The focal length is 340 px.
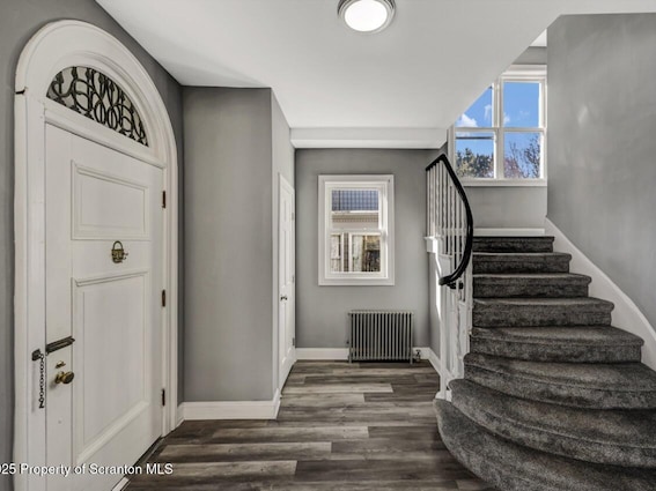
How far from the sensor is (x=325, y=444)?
2353 millimetres

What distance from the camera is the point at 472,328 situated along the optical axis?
7.81ft

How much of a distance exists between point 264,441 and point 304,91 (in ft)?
8.70

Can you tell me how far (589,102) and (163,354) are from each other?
12.8 ft

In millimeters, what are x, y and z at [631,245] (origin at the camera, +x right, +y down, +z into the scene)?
(2129, 0, 2294)

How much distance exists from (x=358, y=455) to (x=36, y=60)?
262 cm

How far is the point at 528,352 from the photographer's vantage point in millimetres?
2199

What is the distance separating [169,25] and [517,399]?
9.76 ft

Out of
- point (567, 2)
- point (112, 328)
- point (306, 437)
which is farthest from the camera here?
point (306, 437)

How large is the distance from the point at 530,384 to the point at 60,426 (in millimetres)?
2465

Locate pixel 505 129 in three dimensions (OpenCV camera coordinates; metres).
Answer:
(2.22, -1.45, 4.17)

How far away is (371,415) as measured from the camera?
2.71m

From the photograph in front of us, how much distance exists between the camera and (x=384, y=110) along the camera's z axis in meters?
3.12

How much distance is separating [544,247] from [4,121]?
3.91m

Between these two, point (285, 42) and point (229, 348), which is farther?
point (229, 348)

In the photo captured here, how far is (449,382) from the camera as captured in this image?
2.36 m

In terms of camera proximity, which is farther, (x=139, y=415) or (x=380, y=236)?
(x=380, y=236)

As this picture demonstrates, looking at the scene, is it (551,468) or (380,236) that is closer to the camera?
(551,468)

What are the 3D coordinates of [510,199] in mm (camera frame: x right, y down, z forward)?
(2258, -571, 4101)

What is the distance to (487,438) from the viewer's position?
1958 millimetres

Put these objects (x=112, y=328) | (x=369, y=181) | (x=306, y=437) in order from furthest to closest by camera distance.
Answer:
(x=369, y=181)
(x=306, y=437)
(x=112, y=328)

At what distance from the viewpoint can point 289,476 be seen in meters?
2.04

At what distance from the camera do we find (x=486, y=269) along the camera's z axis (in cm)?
299
